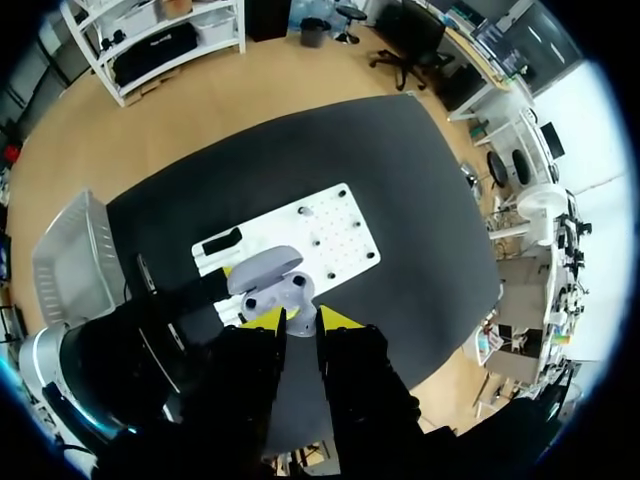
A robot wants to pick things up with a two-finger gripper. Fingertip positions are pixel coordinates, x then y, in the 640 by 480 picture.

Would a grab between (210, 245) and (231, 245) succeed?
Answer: No

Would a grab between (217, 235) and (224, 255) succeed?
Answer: Yes

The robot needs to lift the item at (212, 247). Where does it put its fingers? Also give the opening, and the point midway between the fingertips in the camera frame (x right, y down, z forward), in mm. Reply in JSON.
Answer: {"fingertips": [[219, 231], [229, 256]], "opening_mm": 43, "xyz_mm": [-134, 18, 324]}

